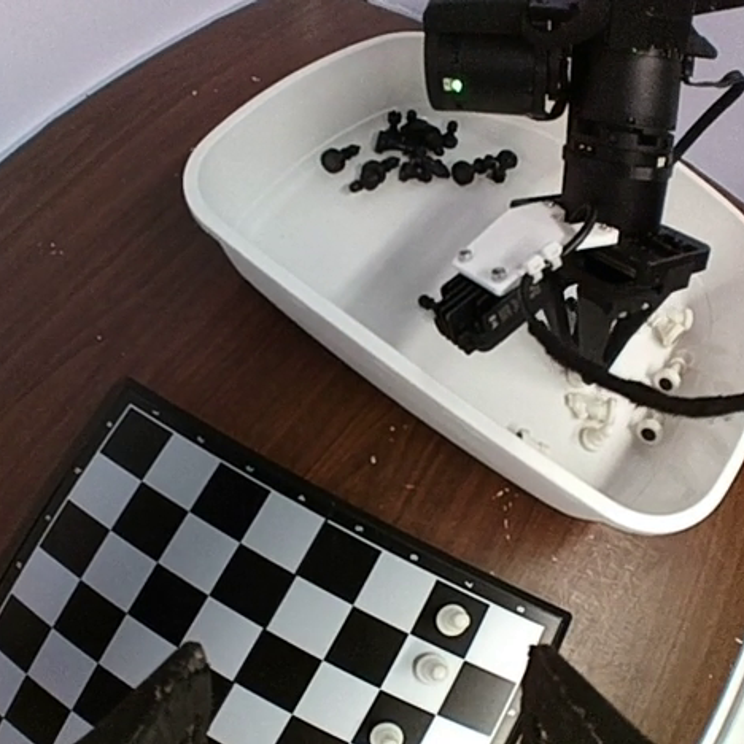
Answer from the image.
How far forward, along the gripper's axis, is the white pawn at x=452, y=619 from the tips of the jaws (cm)? A rough figure will do. Number only.
12
Tell me the sideways distance I'd have to cover to line up with the white pawn at x=452, y=619. Give it in cm. A rough figure will do. Number only. Positive means left.
-4
Is the separation between the white tray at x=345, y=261 and the tool tip below 70cm? Reply YES or NO.
YES
What lateral offset separates the chequered black-and-white board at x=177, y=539 from the gripper's fingertips (cm)? A rough figure will do. Number only. Positive means left.
10
how far in front of the tool tip is the chequered black-and-white board, along the approach
Give it in cm. A rough figure will do. Number only.
14
